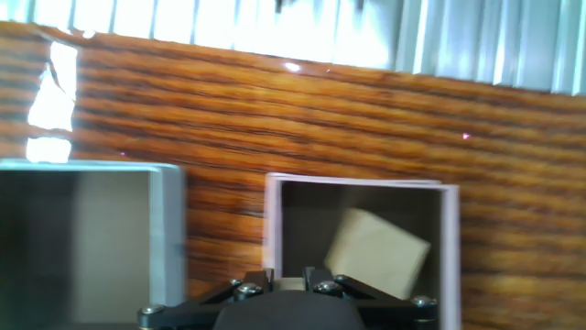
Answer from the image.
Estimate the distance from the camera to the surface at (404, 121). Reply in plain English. 40.9 centimetres or so.
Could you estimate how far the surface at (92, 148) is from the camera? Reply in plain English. About 40.3 centimetres.
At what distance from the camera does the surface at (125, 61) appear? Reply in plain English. It's roughly 40.7 centimetres from the lens.
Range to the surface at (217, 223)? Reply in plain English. I'd estimate 40.2 centimetres.
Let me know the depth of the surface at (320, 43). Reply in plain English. It's 41.1 centimetres away.
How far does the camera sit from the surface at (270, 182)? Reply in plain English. Somewhere near 40.0 centimetres.
